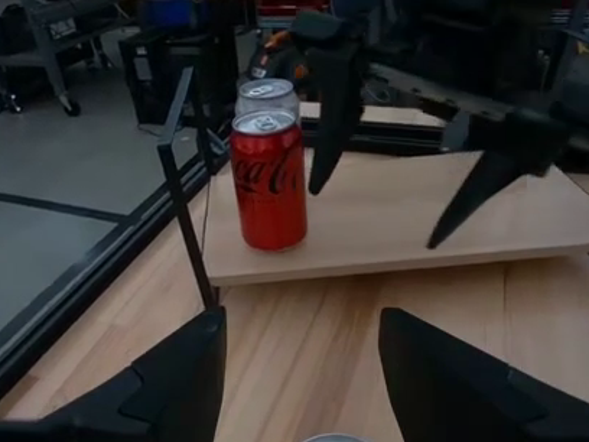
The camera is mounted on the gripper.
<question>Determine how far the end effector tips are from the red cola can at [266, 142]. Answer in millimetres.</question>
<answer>roughly 294 mm</answer>
